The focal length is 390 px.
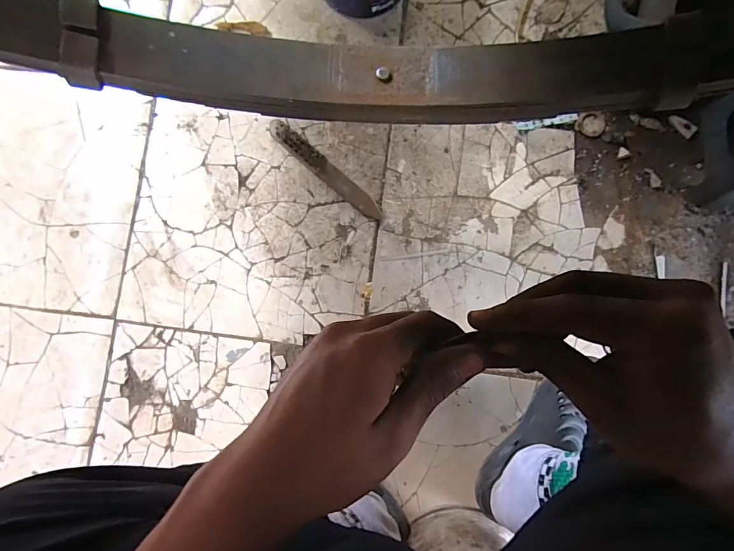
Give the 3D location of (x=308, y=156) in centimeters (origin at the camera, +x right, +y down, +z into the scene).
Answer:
(-9.1, -18.6, 61.5)

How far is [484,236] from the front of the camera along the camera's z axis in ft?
2.048

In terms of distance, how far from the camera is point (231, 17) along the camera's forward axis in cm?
65.3

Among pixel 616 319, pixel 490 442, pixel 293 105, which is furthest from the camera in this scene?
pixel 490 442

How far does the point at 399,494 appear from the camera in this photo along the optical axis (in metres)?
0.578

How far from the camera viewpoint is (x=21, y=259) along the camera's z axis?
0.630 metres

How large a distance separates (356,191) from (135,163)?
0.365m

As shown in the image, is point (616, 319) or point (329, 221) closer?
point (616, 319)

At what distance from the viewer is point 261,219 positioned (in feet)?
2.104

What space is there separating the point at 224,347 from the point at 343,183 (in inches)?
12.55

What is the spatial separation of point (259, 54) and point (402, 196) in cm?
32.0

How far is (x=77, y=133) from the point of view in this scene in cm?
64.5

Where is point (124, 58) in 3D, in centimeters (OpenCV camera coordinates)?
(-21.2, -19.0, 34.6)

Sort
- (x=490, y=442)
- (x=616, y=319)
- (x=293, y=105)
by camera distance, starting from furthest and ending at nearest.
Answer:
(x=490, y=442) > (x=293, y=105) > (x=616, y=319)

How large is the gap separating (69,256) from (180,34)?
17.84 inches

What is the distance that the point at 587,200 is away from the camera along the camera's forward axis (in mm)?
629

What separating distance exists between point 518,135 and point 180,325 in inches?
24.44

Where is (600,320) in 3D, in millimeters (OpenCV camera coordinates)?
(112, 21, 188)

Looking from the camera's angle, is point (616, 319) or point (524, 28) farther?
point (524, 28)

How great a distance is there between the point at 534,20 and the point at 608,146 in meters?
0.234

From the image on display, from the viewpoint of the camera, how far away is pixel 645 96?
0.370 metres

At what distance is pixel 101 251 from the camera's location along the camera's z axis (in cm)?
63.4

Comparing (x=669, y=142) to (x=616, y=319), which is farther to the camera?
(x=669, y=142)
